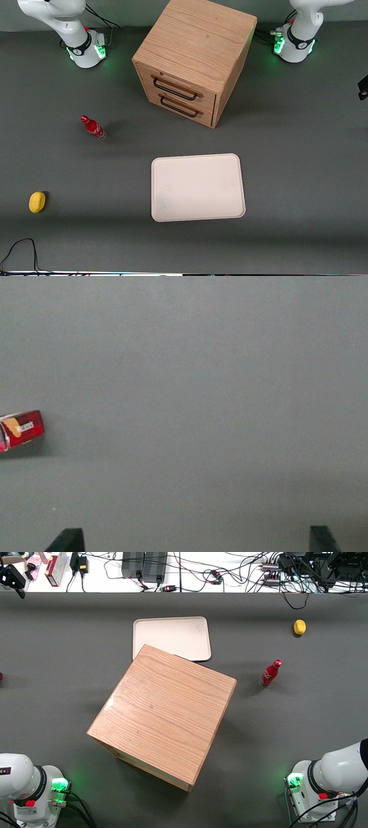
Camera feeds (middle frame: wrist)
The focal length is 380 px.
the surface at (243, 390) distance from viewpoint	582 millimeters
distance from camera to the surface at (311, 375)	562 millimeters
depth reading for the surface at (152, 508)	632 millimeters
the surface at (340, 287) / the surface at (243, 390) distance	208 millimeters
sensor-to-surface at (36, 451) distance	649 millimeters
